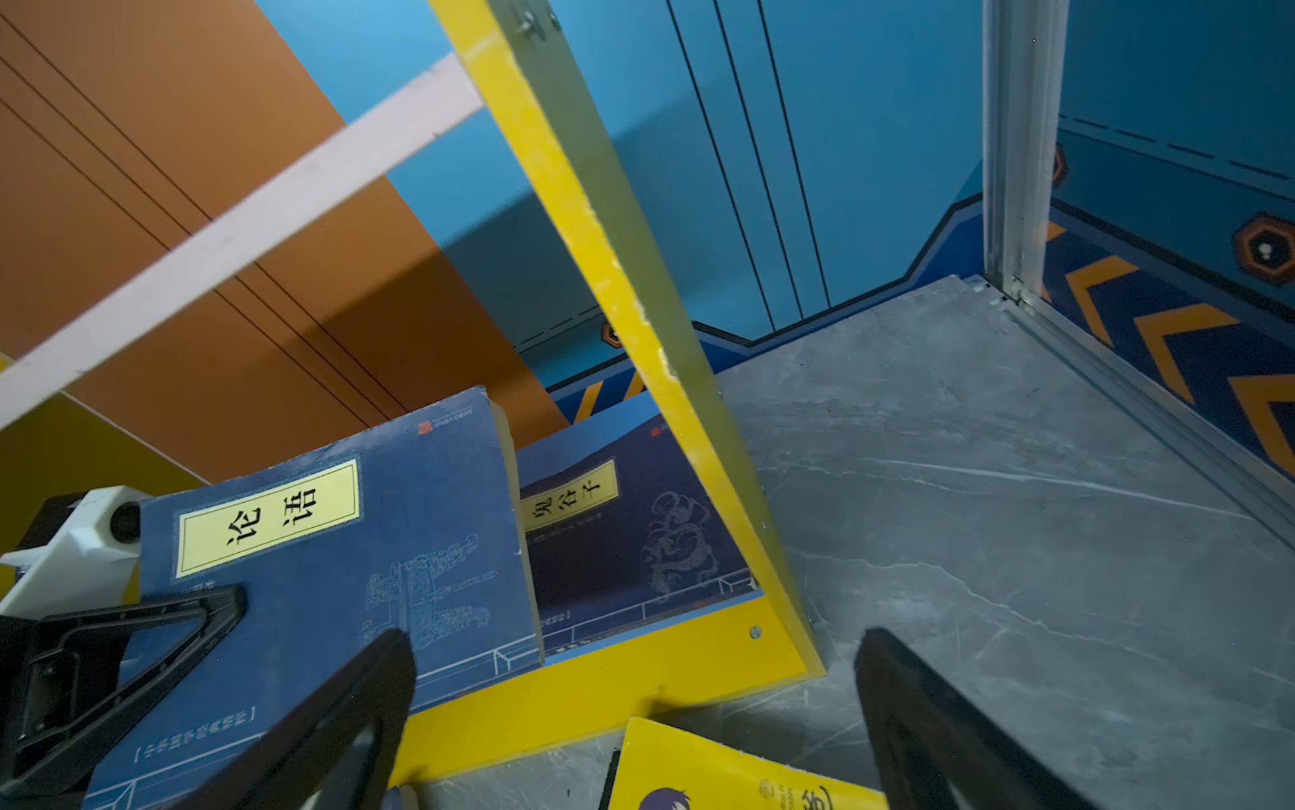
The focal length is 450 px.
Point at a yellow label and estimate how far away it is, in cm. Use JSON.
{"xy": [231, 530], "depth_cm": 23.2}
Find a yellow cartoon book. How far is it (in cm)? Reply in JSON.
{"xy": [680, 771], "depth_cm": 31.0}
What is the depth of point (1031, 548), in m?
0.333
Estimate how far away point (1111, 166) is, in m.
0.383
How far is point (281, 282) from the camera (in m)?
0.549
